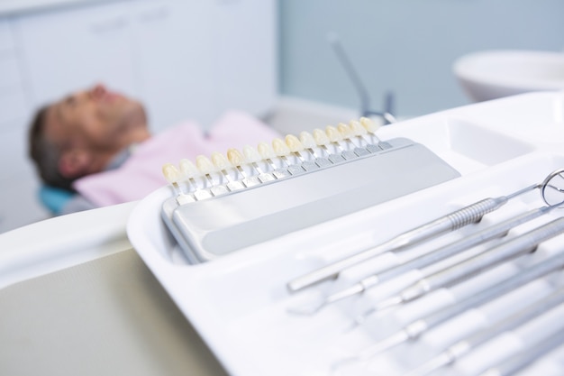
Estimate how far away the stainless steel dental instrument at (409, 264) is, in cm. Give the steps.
Edge pixels: (295, 312), (553, 207)
Real span ≈ 16.8 cm
Apparent span = √((553 - 295)² + (312 - 207)²) = 279 px
Focal length ≈ 550 px
Depth = focal length × real span / apparent span = 550 × 16.8 / 279 = 33.1 cm
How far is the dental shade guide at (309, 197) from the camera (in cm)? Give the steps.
Edge pixels: (168, 229), (421, 144)
Real span ≈ 19.0 cm
Apparent span = √((421 - 168)² + (229 - 144)²) = 267 px
Depth = focal length × real span / apparent span = 550 × 19.0 / 267 = 39.1 cm
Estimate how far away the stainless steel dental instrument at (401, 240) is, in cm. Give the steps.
Edge pixels: (288, 289), (540, 185)
Real span ≈ 17.4 cm
Apparent span = √((540 - 288)² + (289 - 185)²) = 273 px
Depth = focal length × real span / apparent span = 550 × 17.4 / 273 = 35.1 cm
